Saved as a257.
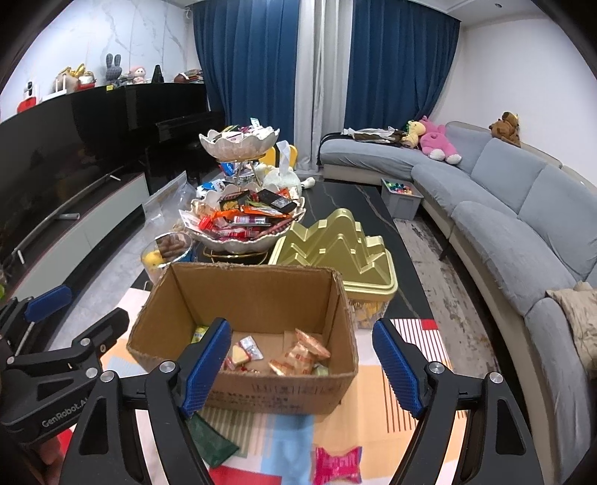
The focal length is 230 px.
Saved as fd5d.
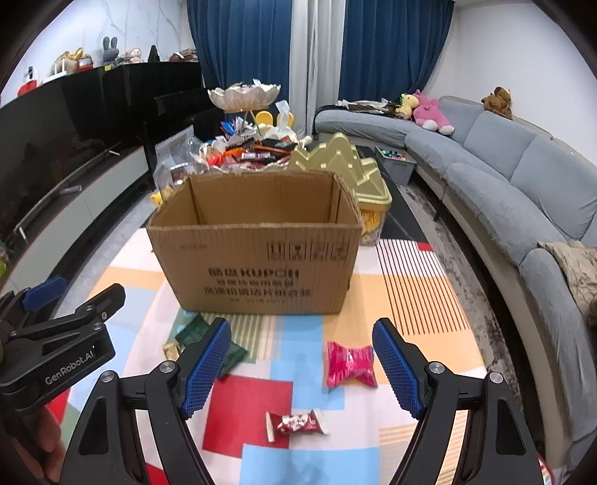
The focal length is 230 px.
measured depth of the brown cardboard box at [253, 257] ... 9 in
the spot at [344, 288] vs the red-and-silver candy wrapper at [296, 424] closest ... the red-and-silver candy wrapper at [296, 424]
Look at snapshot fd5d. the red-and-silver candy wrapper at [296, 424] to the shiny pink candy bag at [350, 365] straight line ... 3 in
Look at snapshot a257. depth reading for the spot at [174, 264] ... 11 in
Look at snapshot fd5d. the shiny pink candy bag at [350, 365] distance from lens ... 9 in
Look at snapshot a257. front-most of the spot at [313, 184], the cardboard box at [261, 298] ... the cardboard box at [261, 298]
